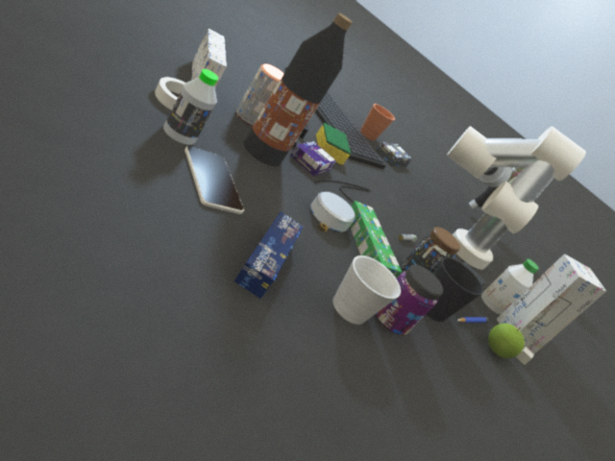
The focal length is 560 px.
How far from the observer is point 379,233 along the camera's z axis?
1060mm

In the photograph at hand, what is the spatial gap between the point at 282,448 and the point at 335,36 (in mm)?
709

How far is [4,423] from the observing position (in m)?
0.474

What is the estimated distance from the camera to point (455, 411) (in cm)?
83.0

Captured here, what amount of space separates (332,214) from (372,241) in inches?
3.53

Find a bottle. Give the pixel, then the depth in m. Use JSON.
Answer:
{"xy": [509, 286], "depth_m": 1.144}

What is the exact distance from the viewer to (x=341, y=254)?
100.5 centimetres

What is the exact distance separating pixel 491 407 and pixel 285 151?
60.2 cm

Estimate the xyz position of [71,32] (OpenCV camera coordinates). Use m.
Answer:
(-0.458, -0.385, 1.087)

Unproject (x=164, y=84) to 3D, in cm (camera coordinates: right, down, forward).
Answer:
(-27.5, -28.1, 107.7)

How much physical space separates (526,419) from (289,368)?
0.463m

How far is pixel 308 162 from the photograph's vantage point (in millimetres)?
1191

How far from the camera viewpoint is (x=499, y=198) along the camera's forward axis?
1225 millimetres

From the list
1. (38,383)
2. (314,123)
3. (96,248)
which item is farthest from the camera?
(314,123)

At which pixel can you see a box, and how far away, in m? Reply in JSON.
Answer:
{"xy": [312, 157], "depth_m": 1.189}

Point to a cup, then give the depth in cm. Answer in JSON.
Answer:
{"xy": [359, 296], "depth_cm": 82.4}

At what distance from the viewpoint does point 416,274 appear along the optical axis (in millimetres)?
872

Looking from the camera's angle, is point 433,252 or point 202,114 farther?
point 433,252

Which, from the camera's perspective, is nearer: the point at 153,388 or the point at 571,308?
the point at 153,388

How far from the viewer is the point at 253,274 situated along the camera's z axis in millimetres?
767
